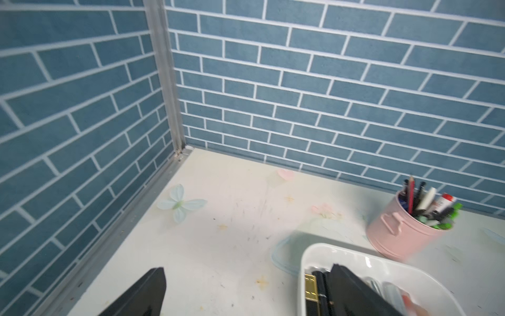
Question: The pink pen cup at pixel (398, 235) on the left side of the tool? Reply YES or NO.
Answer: NO

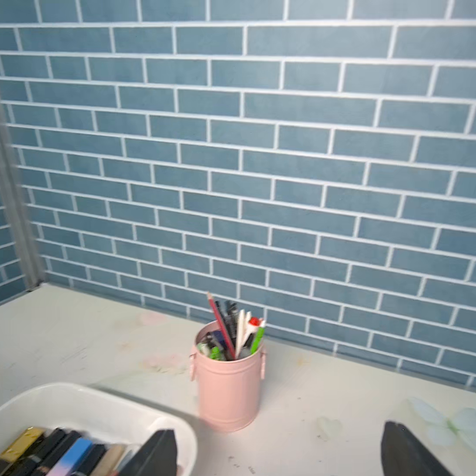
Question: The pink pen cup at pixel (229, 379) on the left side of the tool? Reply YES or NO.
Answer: YES

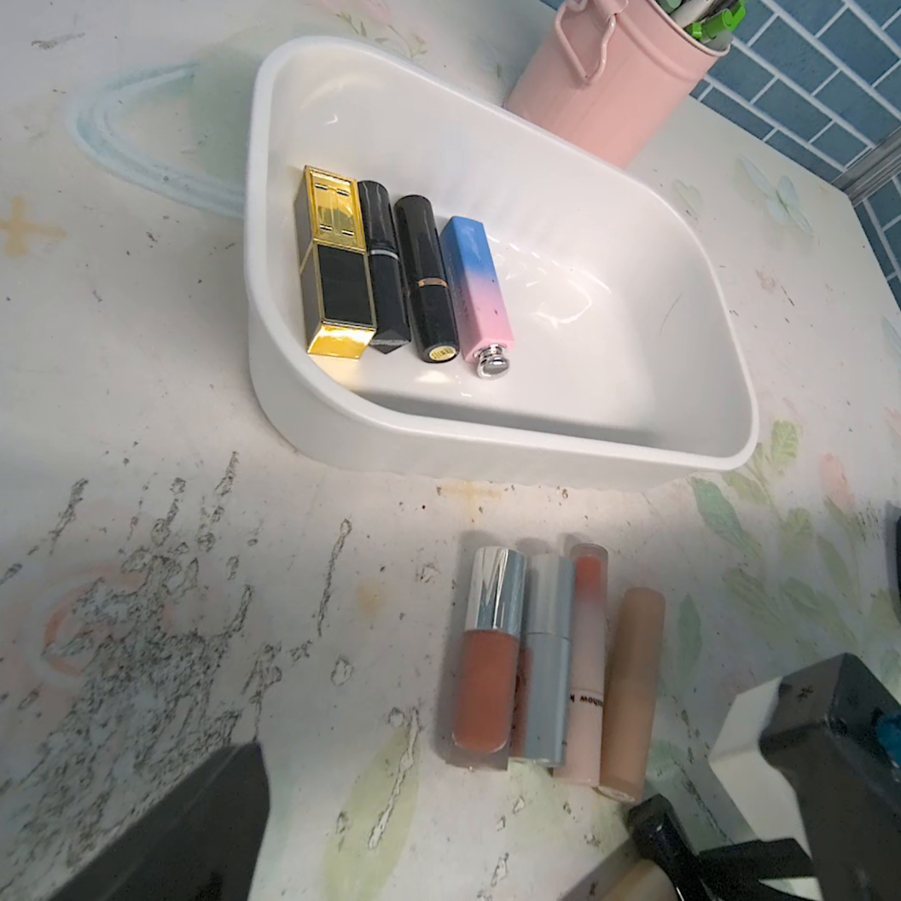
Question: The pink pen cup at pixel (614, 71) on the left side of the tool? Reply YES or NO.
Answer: NO

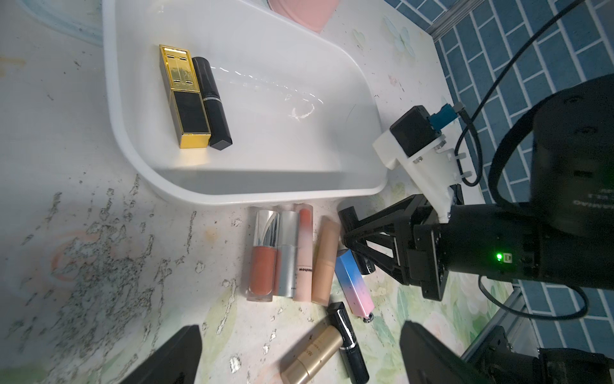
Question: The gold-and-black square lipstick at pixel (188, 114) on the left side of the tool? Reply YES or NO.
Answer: YES

